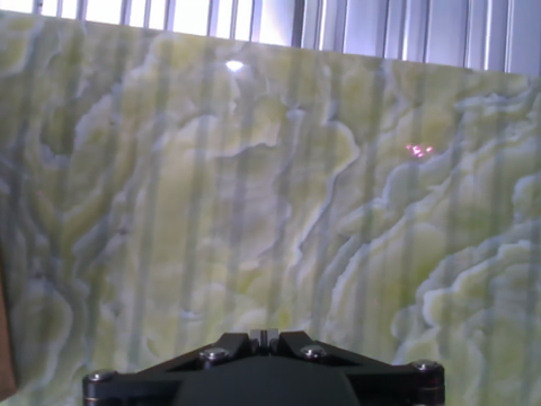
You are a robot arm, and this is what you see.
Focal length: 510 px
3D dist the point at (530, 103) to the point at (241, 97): 27 centimetres.
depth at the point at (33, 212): 46 centimetres.
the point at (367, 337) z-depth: 47 centimetres.
